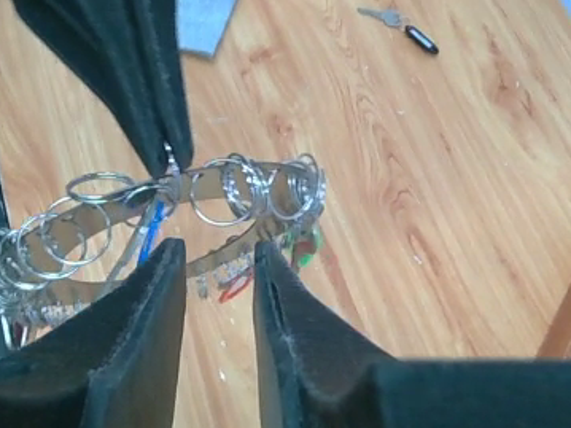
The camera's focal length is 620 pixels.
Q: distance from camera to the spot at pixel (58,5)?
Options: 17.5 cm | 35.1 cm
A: 17.5 cm
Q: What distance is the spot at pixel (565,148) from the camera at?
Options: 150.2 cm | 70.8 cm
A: 70.8 cm
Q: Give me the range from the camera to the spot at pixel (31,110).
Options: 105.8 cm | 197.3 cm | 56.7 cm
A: 56.7 cm
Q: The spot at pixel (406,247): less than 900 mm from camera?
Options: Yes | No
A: Yes
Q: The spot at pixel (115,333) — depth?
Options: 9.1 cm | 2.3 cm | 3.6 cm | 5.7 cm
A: 9.1 cm
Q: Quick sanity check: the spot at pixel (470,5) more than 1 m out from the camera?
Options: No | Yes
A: No
